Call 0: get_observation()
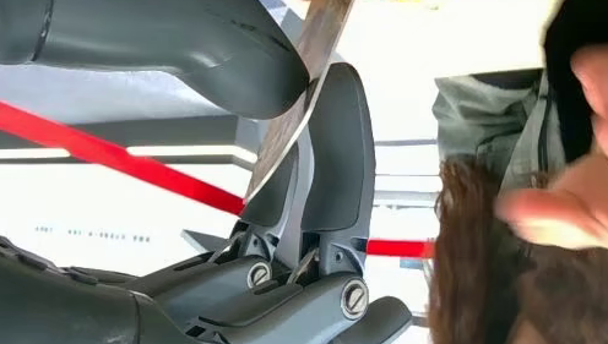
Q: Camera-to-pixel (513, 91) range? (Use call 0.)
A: ~58.6cm
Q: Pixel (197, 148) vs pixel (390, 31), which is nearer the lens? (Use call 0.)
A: Pixel (390, 31)
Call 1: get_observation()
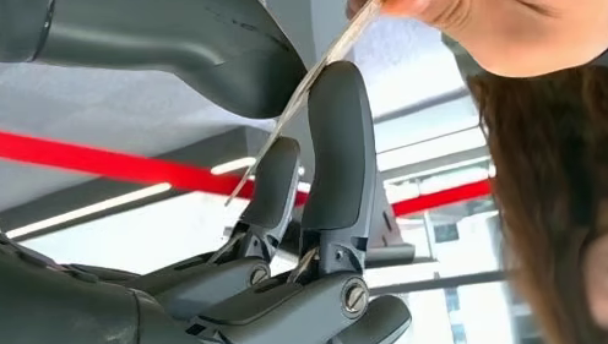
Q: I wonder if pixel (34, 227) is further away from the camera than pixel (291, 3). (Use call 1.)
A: Yes
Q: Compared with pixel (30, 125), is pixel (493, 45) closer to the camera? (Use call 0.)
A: Yes
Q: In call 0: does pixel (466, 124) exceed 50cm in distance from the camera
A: Yes
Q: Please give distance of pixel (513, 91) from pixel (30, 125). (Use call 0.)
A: ~67.1cm
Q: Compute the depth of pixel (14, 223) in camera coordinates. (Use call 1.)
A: ~376.7cm
